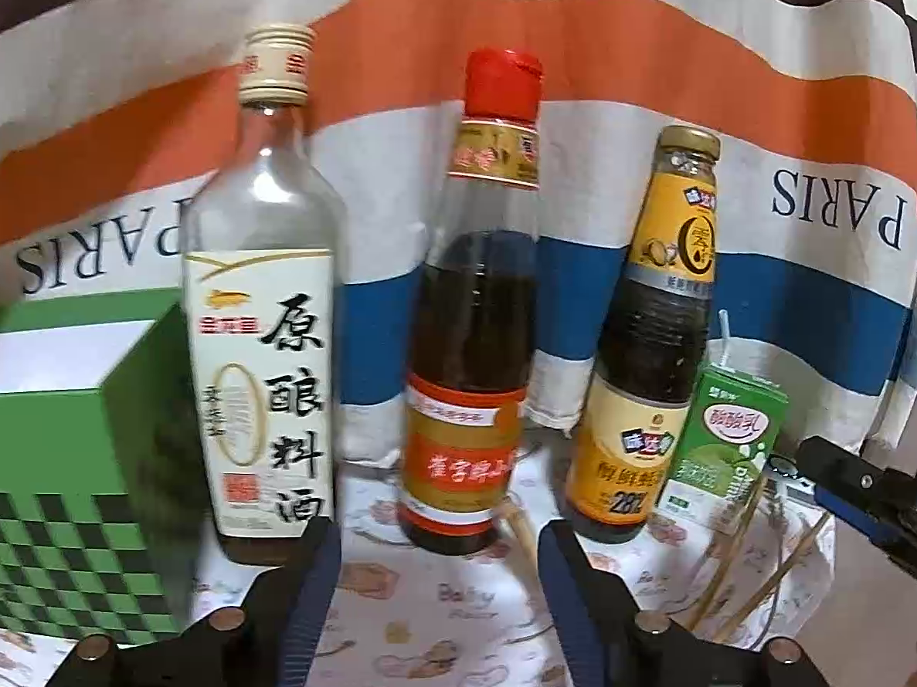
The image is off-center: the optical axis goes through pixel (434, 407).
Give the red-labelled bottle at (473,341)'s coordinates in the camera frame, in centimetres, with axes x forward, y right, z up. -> 21.1, 1.8, 2.9
